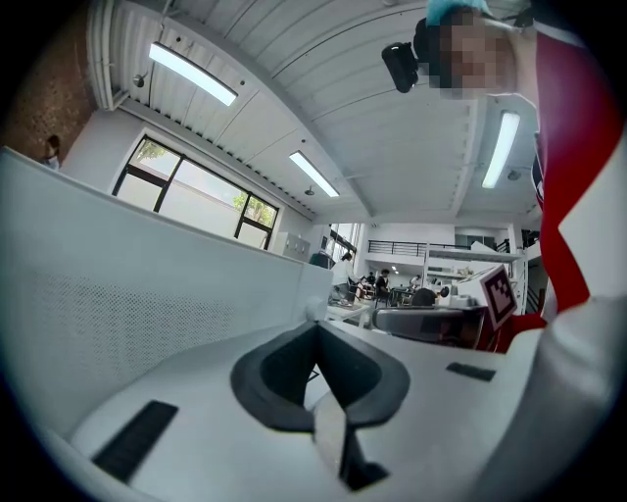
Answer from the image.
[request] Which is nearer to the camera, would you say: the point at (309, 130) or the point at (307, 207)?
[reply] The point at (309, 130).
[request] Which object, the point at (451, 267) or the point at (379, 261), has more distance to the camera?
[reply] The point at (379, 261).
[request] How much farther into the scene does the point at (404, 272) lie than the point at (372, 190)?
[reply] Approx. 9.0 feet.
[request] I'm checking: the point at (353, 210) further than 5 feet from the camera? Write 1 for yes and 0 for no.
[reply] 1
